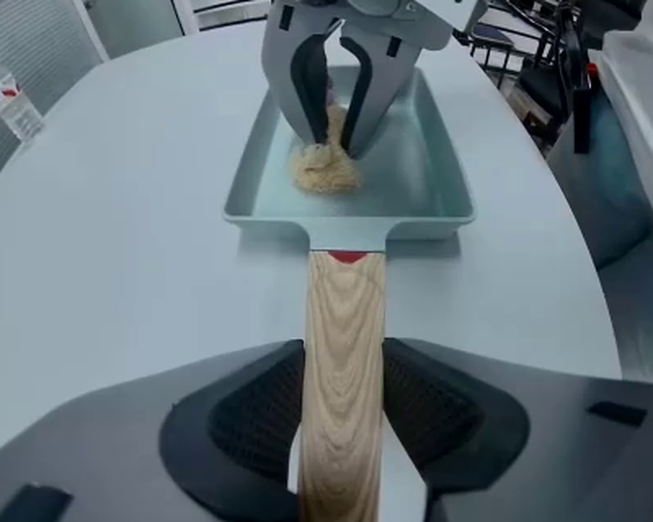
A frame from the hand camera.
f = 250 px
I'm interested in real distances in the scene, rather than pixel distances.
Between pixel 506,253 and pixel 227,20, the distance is 245 centimetres.
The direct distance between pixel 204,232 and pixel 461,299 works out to 19 centimetres.
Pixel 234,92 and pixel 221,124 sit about 6 centimetres from each other.
